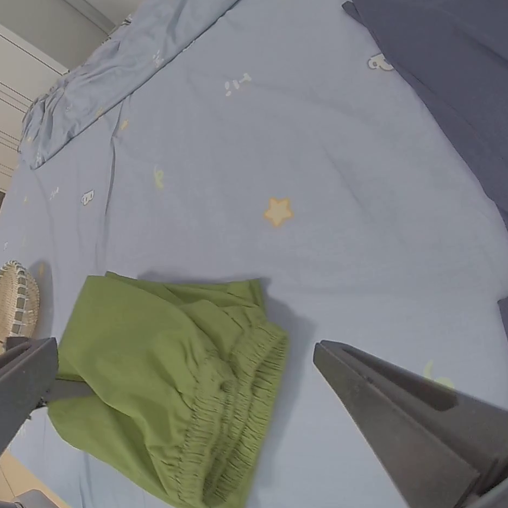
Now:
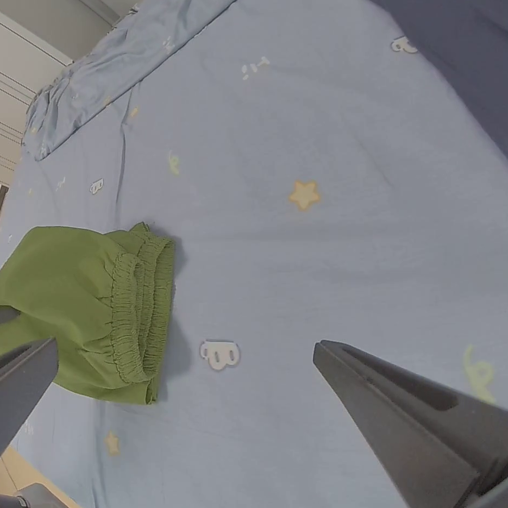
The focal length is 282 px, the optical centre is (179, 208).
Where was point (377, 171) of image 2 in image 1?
[347, 189]
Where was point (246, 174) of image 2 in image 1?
[224, 190]
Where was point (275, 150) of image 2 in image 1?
[253, 167]
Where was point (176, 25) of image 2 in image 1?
[165, 39]
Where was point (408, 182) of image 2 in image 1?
[377, 200]
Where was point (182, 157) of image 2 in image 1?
[167, 172]
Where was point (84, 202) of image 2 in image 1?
[76, 212]
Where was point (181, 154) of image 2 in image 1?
[166, 168]
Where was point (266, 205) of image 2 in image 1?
[242, 221]
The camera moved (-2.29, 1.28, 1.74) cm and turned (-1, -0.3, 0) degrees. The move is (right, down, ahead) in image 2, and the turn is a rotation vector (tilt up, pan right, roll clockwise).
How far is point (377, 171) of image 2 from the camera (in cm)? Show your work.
Match in image 1: (347, 189)
Lens distortion: too large to triangulate
Depth ≈ 24.5 cm
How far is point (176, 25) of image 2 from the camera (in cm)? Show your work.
Match in image 1: (165, 39)
Lens distortion: too large to triangulate
Depth ≈ 58.3 cm
